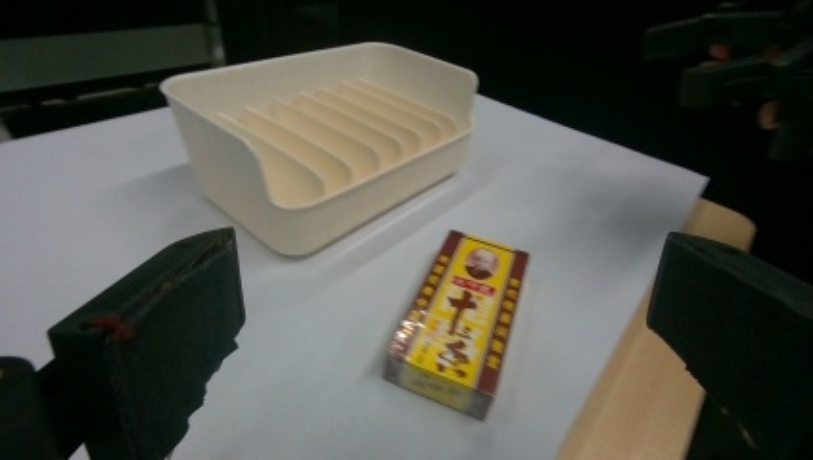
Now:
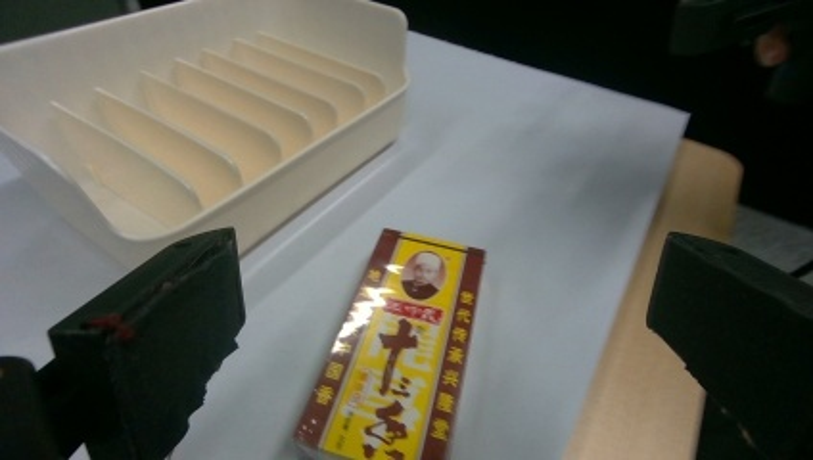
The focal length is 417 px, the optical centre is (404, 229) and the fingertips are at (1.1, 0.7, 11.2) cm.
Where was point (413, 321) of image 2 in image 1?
[472, 292]
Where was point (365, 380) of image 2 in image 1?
[437, 324]
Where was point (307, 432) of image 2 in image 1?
[398, 348]
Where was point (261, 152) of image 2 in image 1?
[366, 160]
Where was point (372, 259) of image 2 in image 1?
[442, 249]
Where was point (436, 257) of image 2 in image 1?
[491, 253]
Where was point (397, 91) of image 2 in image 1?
[465, 131]
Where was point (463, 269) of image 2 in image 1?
[511, 263]
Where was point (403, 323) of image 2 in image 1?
[465, 292]
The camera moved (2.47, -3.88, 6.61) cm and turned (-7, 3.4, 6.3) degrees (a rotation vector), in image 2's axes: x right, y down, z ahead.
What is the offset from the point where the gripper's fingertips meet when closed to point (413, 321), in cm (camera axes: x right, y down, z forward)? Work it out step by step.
In image 1: (472, 292)
Lens distortion: small
Without the rotation = (472, 292) rotated by (7, -3.4, -6.3) degrees = (450, 234)
Shift in y = 234 - 321 = -87 px
Pixels from centre = 234 - 229 = 5 px
Depth = (focal length * move down - pixels from centre * move ahead) / shift = (417 * (-3.88) - 5 * 6.61) / (-87) = (-1617.96 - 33.05) / (-87) = -1651.01 / (-87) = 19.0 cm
Right of the camera = (x - centre x) * depth / focal length = (413 - 404) * 19.0 / 417 = 0.4 cm
Down from the camera = (y - centre y) * depth / focal length = (321 - 229) * 19.0 / 417 = 4.2 cm
Offset = (right, down, depth) - fingertips = (0.4, 4.2, 19.0) - (1.1, 0.7, 11.2) = (-0.7, 3.5, 7.8) cm
Would the fingertips close on that exact spot? no
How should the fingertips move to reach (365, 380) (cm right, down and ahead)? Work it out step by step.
In image 1: (437, 324)
Lens distortion: small
Without the rotation = (437, 324) rotated by (7, -3.4, -6.3) degrees = (419, 269)
Shift in y = 269 - 380 = -111 px
Pixels from centre = 269 - 229 = 40 px
Depth = (focal length * move down - pixels from centre * move ahead) / shift = (417 * (-3.88) - 40 * 6.61) / (-111) = (-1617.96 - 264.4) / (-111) = -1882.36 / (-111) = 17.0 cm
Right of the camera = (x - centre x) * depth / focal length = (365 - 404) * 17.0 / 417 = -1.6 cm
Down from the camera = (y - centre y) * depth / focal length = (380 - 229) * 17.0 / 417 = 6.2 cm
Offset = (right, down, depth) - fingertips = (-1.6, 6.2, 17.0) - (1.1, 0.7, 11.2) = (-2.7, 5.5, 5.8) cm
Would the fingertips close on that exact spot? no
